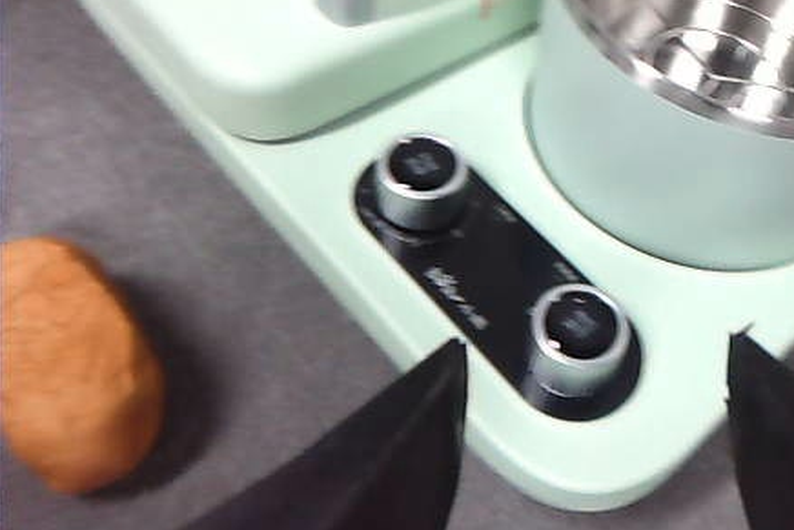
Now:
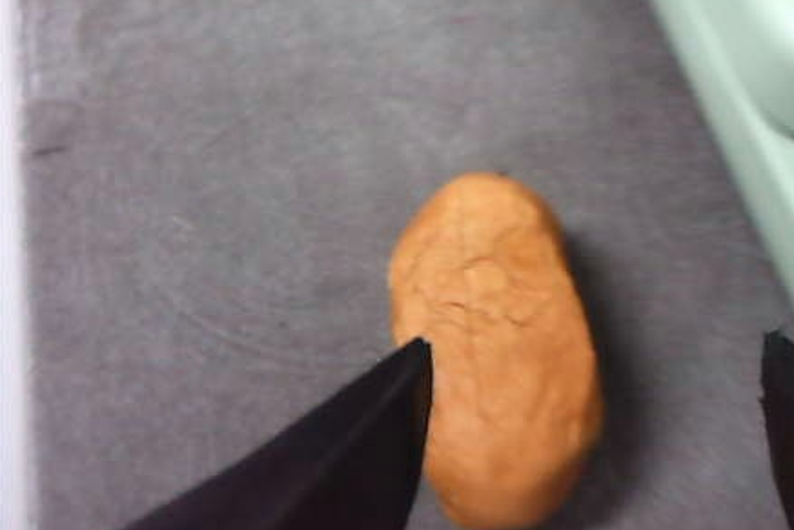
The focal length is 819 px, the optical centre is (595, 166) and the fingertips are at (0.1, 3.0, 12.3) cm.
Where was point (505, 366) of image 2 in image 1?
[57, 355]
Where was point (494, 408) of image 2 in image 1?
[55, 383]
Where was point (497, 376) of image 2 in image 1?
[52, 363]
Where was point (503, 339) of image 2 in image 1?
[53, 338]
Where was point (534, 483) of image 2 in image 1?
[103, 423]
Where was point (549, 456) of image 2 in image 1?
[108, 399]
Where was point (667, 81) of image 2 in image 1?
[187, 144]
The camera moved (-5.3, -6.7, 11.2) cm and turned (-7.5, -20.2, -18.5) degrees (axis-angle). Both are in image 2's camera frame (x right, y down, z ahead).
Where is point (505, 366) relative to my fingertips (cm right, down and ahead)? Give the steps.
Match in image 1: (57, 355)
Lens distortion: small
Without the rotation = (57, 355) rotated by (7.5, 20.2, 18.5) degrees = (393, 117)
Parallax in y = 117 − 366 = -249 px
Pixels from centre = 117 − 166 = -49 px
Depth = (focal length × move down − pixels from centre × move ahead) / parallax = (819 × (-6.7) − (-49) × 11.2) / (-249) = (-5487.3 − (-548.8)) / (-249) = -4938.5 / (-249) = 19.8 cm
Right of the camera = (x − centre x) × depth / focal length = (505 − 595) × 19.8 / 819 = -2.2 cm
Down from the camera = (y − centre y) × depth / focal length = (366 − 166) × 19.8 / 819 = 4.8 cm
Offset = (right, down, depth) − fingertips = (-2.2, 4.8, 19.8) − (0.1, 3.0, 12.3) = (-2.3, 1.8, 7.5) cm
Is that point where the fingertips would close? no
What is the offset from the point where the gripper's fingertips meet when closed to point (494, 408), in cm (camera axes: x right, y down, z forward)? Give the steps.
Match in image 1: (55, 383)
Lens distortion: small
Without the rotation = (55, 383) rotated by (7.5, 20.2, 18.5) degrees = (386, 139)
Parallax in y = 139 − 408 = -269 px
Pixels from centre = 139 − 166 = -27 px
Depth = (focal length × move down − pixels from centre × move ahead) / parallax = (819 × (-6.7) − (-27) × 11.2) / (-269) = (-5487.3 − (-302.4)) / (-269) = -5184.9 / (-269) = 19.3 cm
Right of the camera = (x − centre x) × depth / focal length = (494 − 595) × 19.3 / 819 = -2.4 cm
Down from the camera = (y − centre y) × depth / focal length = (408 − 166) × 19.3 / 819 = 5.7 cm
Offset = (right, down, depth) − fingertips = (-2.4, 5.7, 19.3) − (0.1, 3.0, 12.3) = (-2.5, 2.7, 7.0) cm
Is that point where the fingertips would close? no
